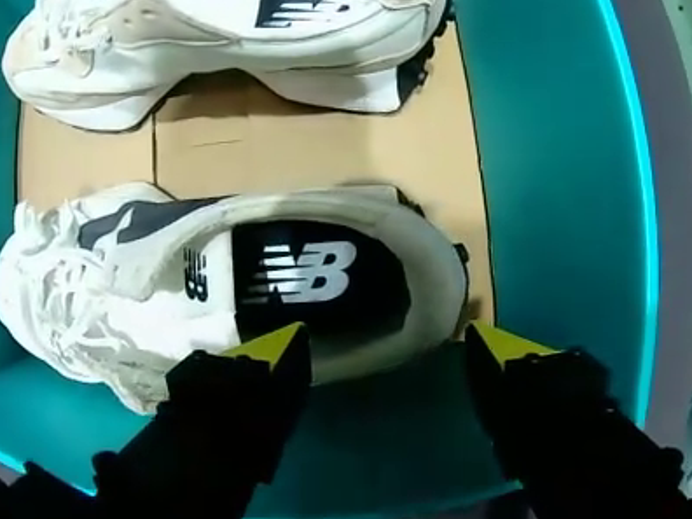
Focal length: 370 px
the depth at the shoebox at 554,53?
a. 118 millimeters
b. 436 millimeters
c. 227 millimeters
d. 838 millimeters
a
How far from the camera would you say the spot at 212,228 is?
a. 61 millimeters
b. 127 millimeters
b
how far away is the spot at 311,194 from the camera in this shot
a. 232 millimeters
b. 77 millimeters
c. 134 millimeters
c
